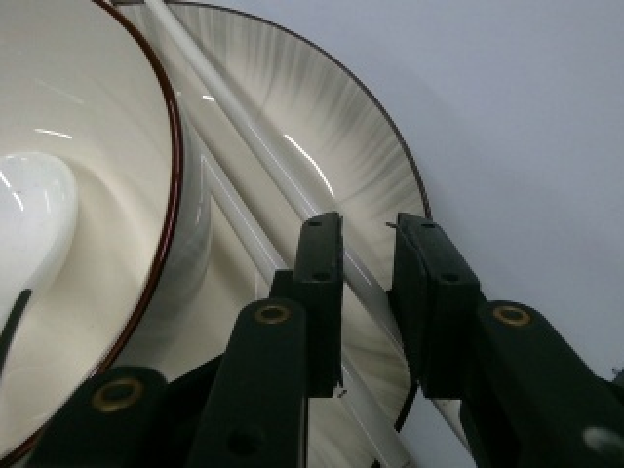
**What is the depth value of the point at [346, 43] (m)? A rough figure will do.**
0.18 meters.

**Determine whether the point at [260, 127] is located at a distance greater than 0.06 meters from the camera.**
Yes.

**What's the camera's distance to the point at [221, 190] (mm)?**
147 millimeters.

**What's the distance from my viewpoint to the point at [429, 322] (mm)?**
76 millimeters.

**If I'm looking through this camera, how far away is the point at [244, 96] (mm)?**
157 millimeters.

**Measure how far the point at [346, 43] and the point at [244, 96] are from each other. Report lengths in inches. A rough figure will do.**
2 inches.

